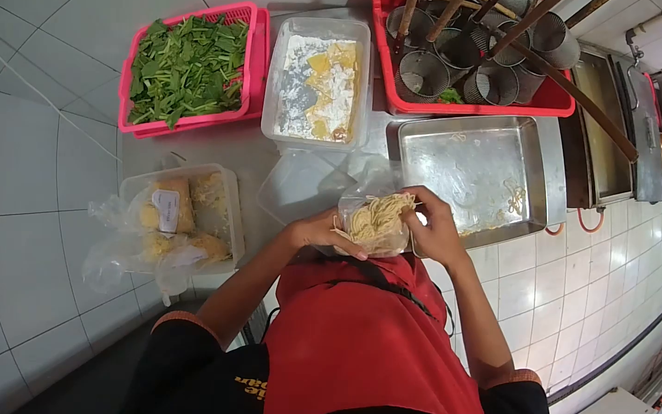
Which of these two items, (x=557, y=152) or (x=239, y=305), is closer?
(x=239, y=305)

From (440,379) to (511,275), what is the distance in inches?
61.38

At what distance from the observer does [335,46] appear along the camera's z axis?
498mm

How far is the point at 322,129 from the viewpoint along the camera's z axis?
508mm

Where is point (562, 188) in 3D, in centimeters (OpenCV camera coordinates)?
(62.3, -4.4, 58.3)

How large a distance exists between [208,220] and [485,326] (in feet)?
1.932

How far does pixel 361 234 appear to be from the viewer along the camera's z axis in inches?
17.21

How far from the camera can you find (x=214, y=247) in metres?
0.566

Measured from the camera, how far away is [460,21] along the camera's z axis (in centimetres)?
46.8

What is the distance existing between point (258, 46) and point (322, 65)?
0.195 metres

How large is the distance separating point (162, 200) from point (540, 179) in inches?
33.34

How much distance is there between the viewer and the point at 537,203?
21.36 inches

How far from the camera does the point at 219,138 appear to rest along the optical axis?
622 mm

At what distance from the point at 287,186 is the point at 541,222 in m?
0.599

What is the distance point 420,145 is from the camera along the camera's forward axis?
592 mm

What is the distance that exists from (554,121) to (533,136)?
0.483 feet

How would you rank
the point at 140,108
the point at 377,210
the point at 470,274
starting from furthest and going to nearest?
the point at 140,108 → the point at 377,210 → the point at 470,274

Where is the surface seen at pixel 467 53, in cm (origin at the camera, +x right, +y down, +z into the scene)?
(28.4, -32.3, 48.6)

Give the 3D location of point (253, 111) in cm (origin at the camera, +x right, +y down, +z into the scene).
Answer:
(-16.8, -20.1, 56.7)

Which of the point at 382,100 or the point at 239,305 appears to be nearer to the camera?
the point at 239,305

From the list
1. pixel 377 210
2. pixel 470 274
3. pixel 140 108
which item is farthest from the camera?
pixel 140 108

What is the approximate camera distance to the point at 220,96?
54.0cm

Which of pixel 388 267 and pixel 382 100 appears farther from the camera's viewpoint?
pixel 382 100
